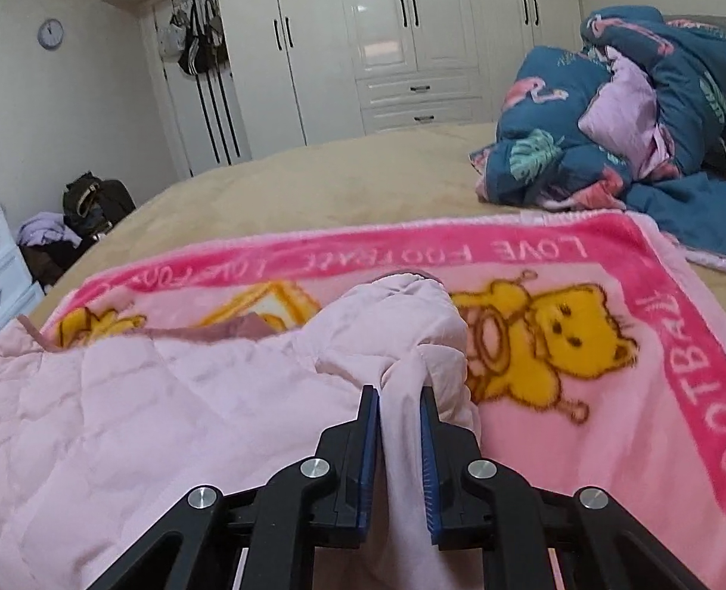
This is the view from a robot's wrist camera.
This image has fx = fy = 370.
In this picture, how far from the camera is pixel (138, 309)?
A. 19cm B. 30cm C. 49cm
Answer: C
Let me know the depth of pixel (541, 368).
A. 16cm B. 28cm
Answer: B
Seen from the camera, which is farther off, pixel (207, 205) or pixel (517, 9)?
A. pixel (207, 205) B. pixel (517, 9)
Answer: B
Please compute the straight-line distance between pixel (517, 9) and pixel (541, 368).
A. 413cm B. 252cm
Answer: B
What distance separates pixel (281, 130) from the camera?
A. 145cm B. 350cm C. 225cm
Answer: C
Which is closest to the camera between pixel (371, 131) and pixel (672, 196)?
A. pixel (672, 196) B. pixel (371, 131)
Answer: A
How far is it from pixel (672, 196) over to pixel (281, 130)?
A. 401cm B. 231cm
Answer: B
